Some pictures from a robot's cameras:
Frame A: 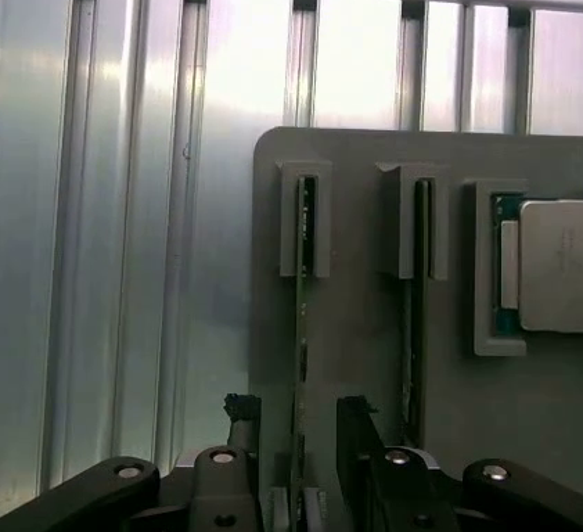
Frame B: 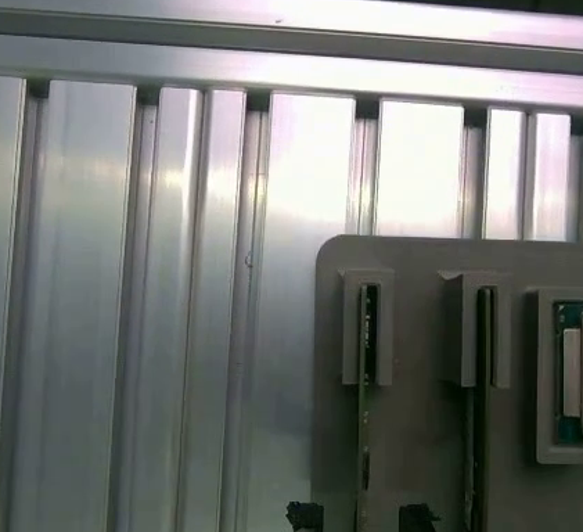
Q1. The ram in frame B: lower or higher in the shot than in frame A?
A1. lower

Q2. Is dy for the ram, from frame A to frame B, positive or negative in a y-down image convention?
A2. positive

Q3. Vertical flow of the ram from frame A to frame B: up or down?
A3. down

